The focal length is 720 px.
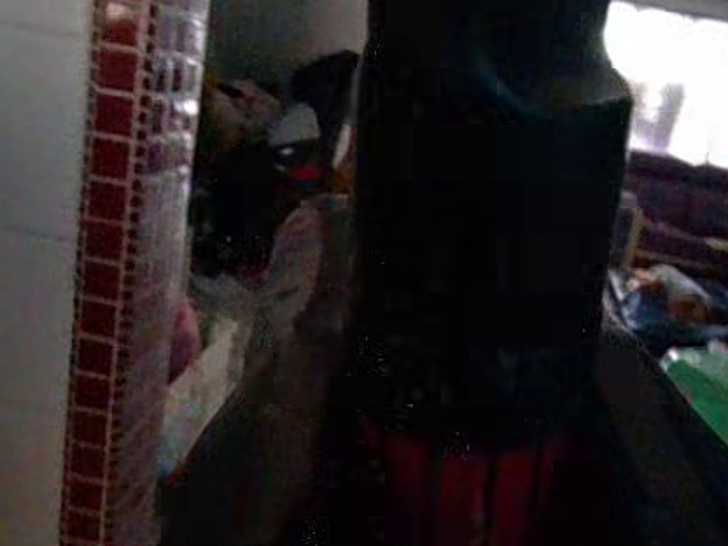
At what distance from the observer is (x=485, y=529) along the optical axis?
66mm

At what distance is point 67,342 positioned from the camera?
829 millimetres

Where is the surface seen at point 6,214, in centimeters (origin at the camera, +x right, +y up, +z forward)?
(-39.7, 6.6, 80.2)

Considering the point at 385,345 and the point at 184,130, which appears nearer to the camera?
the point at 385,345

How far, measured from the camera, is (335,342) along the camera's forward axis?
0.070 meters

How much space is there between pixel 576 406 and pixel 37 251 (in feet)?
2.746

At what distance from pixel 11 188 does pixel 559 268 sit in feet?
2.772

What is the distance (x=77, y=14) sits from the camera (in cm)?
73.0

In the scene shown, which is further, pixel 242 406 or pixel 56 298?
pixel 56 298

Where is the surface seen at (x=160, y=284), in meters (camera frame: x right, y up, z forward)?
(-0.249, -0.014, 0.881)

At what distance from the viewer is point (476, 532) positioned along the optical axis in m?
0.066

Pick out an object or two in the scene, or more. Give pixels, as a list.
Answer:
- black grip (492, 196)

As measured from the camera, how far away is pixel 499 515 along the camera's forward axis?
2.59 inches

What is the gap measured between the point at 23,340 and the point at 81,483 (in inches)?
7.36

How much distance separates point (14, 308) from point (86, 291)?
3.72 inches

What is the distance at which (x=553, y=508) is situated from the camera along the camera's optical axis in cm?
6.8

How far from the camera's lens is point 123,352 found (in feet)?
2.694
